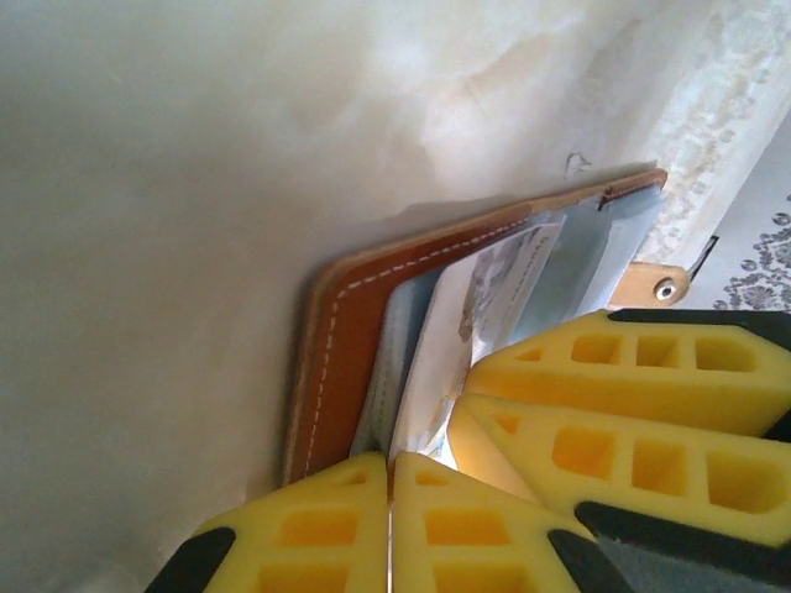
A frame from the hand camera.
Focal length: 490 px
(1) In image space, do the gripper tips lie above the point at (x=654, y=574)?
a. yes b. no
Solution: a
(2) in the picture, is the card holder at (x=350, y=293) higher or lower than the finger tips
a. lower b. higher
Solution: b
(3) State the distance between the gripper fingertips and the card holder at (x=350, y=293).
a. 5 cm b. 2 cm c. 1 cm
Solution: a
